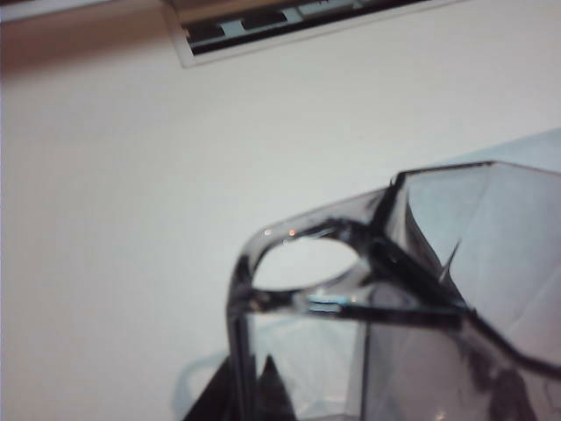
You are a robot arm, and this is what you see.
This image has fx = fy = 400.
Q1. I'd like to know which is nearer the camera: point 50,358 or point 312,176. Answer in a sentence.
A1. Point 50,358 sits closer.

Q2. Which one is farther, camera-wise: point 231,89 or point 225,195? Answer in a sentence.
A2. Point 231,89 is further away.

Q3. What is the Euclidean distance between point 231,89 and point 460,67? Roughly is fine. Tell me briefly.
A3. About 0.21 m, straight-line.

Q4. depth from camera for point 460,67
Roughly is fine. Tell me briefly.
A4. About 0.37 m from the camera.

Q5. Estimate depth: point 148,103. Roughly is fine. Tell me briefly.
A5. Approximately 0.35 m.

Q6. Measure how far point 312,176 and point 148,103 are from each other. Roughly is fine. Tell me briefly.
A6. Straight line: 0.17 m.

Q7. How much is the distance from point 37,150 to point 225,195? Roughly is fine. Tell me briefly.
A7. Best guess: 0.16 m.

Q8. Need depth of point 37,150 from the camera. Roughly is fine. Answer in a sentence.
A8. It's about 0.33 m away.

